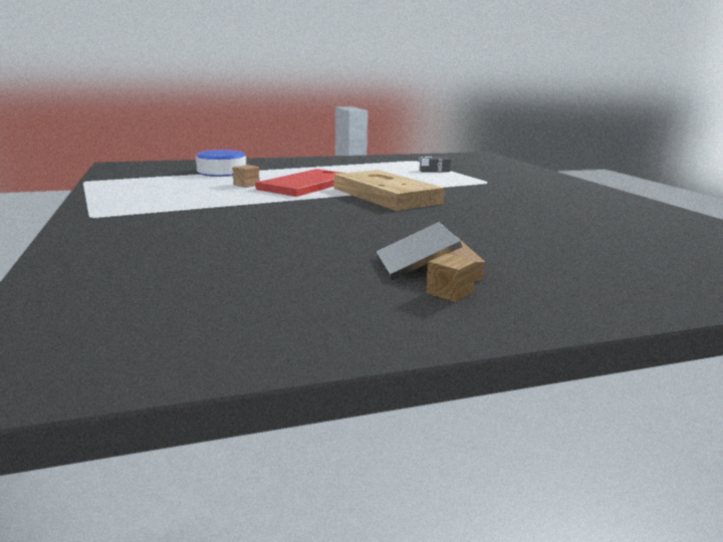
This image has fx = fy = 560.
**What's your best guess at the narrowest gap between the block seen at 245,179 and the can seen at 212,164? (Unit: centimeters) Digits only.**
6.2

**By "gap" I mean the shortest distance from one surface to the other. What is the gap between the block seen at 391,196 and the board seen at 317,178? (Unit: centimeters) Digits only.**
0.9

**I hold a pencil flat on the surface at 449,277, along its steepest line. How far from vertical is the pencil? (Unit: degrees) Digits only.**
0

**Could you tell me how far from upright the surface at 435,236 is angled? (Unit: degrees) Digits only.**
65

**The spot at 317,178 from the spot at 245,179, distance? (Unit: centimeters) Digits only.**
11.6

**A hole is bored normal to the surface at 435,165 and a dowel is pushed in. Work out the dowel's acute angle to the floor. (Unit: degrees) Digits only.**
0

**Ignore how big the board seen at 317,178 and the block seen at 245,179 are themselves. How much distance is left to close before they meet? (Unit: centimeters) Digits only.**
1.8

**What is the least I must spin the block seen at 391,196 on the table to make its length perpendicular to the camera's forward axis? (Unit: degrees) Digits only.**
56

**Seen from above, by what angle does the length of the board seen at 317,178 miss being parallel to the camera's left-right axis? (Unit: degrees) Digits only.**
57

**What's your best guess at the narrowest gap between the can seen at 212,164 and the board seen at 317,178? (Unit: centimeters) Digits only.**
10.3

